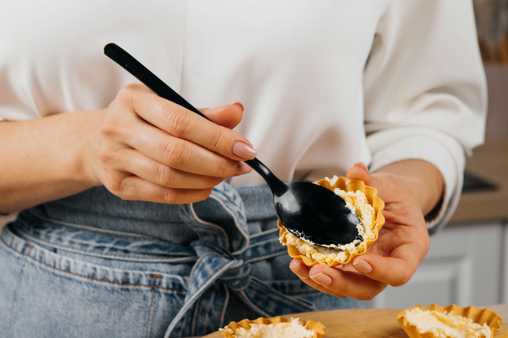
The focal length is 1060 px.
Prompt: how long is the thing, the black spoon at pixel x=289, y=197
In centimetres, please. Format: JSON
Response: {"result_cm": 23}

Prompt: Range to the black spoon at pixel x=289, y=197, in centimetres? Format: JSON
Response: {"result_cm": 77}

